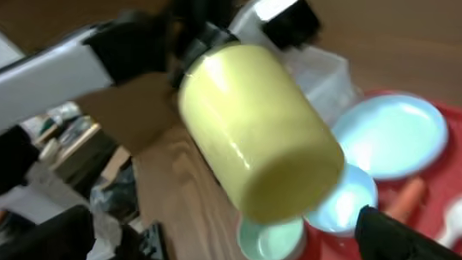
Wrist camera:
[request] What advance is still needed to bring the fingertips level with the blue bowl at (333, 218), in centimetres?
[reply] approximately 26.9 cm
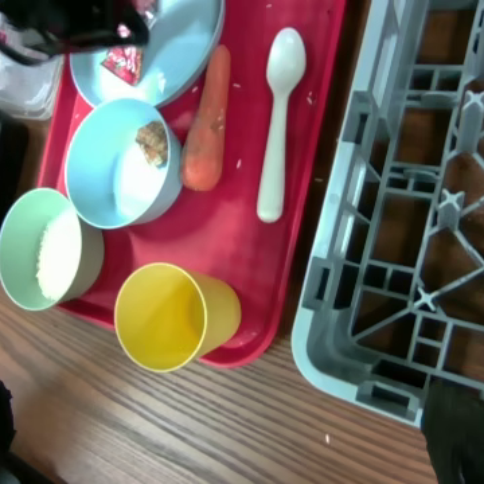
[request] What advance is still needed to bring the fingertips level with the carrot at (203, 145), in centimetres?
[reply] approximately 28.8 cm
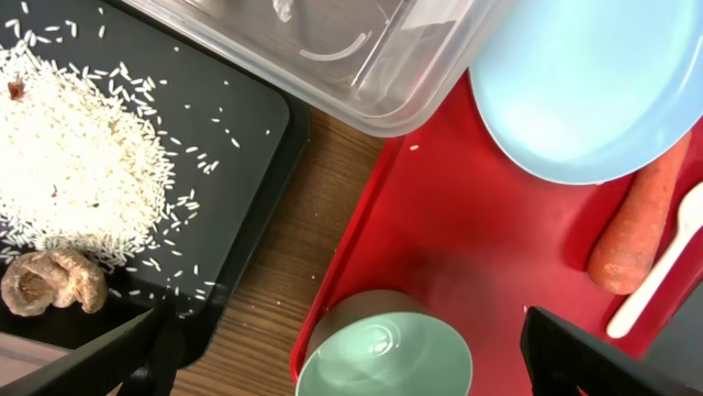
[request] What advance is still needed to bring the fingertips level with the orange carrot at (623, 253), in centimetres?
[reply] approximately 14.1 cm
